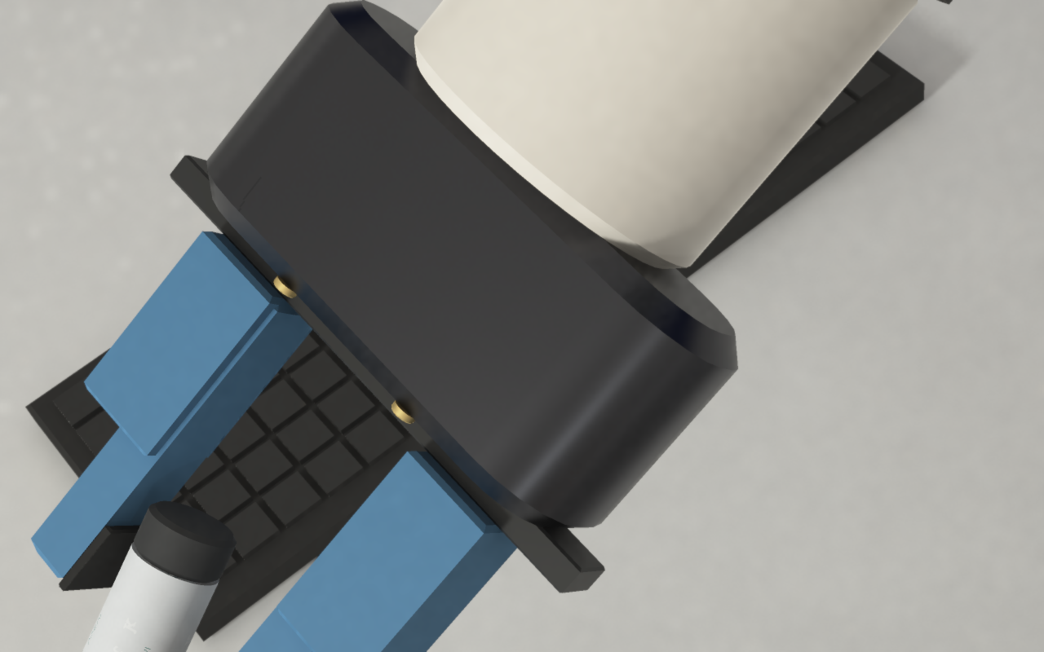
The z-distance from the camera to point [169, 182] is 80.2 centimetres.
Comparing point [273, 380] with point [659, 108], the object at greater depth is point [273, 380].
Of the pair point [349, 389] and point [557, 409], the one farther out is point [349, 389].
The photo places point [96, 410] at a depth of 71.7 centimetres.
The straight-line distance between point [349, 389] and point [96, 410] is 10.0 centimetres.
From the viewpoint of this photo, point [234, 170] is 34.3 centimetres away.
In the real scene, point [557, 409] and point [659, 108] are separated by 5.3 centimetres, point to point.
